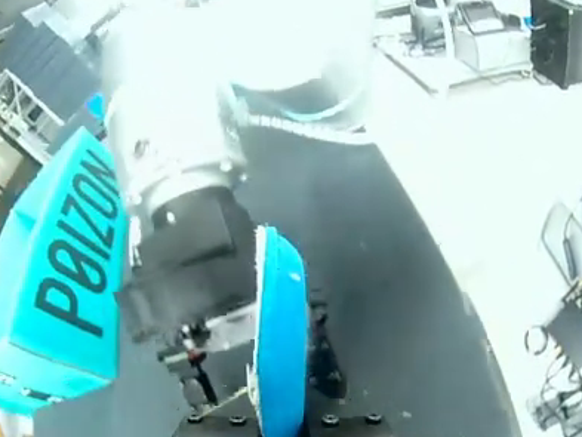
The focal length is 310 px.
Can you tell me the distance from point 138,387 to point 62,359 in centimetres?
9.5

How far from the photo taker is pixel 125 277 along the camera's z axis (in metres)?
0.401

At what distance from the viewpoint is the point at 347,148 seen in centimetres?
36.5

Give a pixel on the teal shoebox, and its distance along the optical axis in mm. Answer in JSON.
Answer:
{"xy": [52, 285], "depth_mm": 278}

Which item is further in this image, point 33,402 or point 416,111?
point 416,111

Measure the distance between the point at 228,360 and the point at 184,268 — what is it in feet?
0.517

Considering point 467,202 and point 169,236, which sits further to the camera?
point 467,202

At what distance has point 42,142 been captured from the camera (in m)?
3.014

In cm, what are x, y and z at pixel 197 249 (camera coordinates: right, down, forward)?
(-4.6, 1.5, 15.0)

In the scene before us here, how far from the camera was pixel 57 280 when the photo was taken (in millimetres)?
287

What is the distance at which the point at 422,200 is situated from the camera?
1130 millimetres

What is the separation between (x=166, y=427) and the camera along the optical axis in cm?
24.2

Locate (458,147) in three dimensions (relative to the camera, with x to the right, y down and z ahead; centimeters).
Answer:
(72.9, -34.2, 122.4)

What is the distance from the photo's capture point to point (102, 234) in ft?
1.325

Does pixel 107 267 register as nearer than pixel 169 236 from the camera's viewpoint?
No

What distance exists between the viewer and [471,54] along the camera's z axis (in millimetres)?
1316

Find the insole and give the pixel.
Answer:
(280, 344)

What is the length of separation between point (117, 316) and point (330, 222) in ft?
0.990

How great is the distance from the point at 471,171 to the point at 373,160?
1025 mm
